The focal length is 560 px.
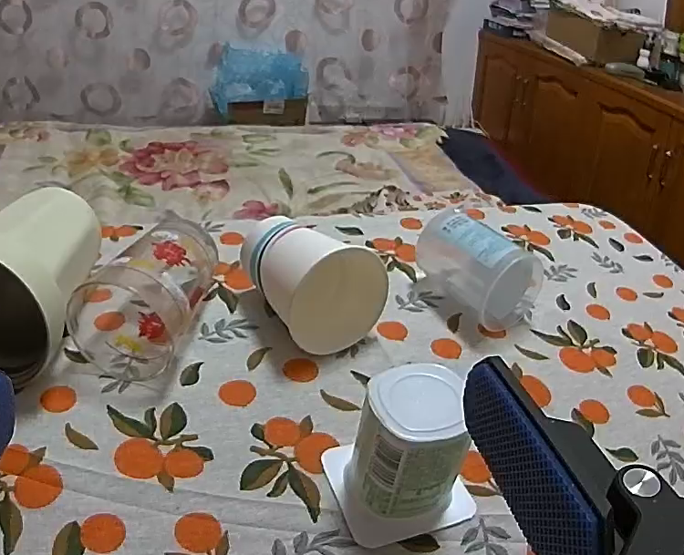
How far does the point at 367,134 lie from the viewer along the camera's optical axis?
157.0 centimetres

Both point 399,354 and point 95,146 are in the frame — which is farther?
point 95,146

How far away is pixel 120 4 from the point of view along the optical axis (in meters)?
1.822

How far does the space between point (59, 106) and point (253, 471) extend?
2.142 m

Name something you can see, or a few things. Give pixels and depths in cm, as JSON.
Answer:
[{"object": "small pale-green plastic yogurt cup", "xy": [411, 442], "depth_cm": 21.3}, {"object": "pale-blue label", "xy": [470, 241], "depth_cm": 37.5}, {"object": "floral cover", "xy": [197, 164], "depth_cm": 128.0}]

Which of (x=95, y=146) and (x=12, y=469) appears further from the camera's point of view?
(x=95, y=146)

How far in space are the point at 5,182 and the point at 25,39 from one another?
1150mm

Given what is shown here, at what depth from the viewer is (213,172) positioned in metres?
1.253

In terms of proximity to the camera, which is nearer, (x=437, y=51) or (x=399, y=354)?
(x=399, y=354)

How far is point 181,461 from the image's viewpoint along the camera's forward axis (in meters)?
0.261

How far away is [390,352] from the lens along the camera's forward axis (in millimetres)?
353

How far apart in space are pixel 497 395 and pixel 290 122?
2010 millimetres

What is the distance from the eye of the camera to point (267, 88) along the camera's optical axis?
80.42 inches

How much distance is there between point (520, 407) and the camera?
9.8 centimetres

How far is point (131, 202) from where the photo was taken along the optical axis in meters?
1.082

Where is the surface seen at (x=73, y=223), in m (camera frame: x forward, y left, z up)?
(0.328, 0.171, 0.032)

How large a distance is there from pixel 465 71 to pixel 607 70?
2.715ft

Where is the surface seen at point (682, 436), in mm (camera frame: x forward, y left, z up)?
(297, -217, -105)
